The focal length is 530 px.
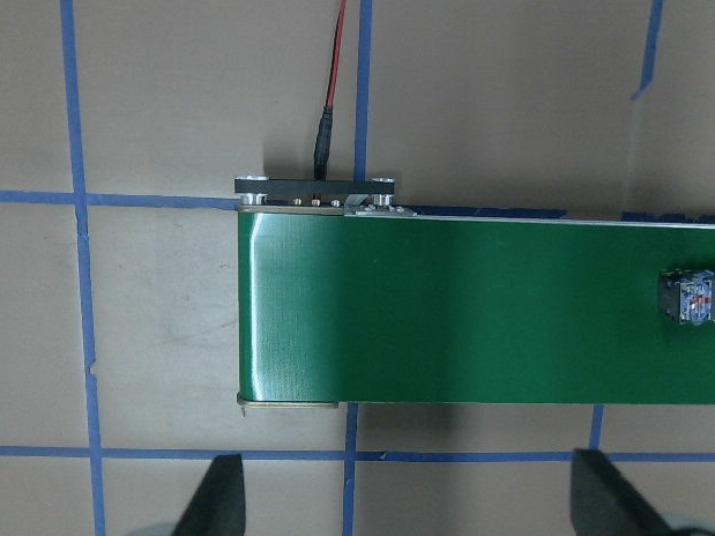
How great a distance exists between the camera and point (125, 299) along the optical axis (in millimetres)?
481

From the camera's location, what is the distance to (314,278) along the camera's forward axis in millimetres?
409

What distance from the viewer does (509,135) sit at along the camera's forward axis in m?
0.466

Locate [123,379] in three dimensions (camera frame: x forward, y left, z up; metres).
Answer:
(0.496, 0.217, -0.103)

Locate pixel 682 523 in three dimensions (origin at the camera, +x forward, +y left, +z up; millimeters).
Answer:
(553, -340, -268)

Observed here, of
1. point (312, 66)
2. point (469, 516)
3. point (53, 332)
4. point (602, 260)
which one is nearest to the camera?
point (602, 260)

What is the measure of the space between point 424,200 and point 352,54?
13.7cm

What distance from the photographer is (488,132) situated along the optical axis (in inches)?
18.27

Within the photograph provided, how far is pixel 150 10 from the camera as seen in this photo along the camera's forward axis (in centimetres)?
43.3

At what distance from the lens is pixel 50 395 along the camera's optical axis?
497 millimetres

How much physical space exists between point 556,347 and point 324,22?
32.6 cm

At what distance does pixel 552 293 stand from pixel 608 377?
88 millimetres

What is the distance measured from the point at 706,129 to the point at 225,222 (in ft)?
1.427

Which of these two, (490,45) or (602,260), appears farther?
(490,45)

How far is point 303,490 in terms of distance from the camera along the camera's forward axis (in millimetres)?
527

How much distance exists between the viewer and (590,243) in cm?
41.3

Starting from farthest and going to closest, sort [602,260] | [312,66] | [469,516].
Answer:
[469,516]
[312,66]
[602,260]

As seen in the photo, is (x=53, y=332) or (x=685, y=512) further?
(x=685, y=512)

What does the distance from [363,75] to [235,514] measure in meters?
0.388

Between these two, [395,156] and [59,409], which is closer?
[395,156]

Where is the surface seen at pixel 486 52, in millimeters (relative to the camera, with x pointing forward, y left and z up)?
(451, -109, 182)

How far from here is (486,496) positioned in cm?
53.7

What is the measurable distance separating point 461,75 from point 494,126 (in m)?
0.052
